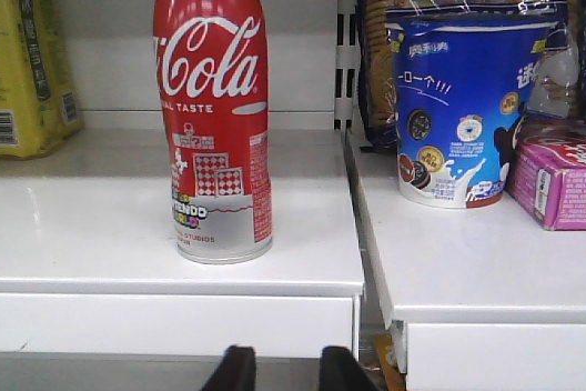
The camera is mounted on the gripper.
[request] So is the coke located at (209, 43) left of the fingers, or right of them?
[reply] left
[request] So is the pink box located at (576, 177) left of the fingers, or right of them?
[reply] right
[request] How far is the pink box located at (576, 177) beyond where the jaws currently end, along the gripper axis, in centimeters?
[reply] 18.5
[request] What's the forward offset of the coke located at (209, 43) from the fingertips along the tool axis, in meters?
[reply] 0.152
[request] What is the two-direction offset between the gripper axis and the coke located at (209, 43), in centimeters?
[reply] left: 3.3, up: 6.7
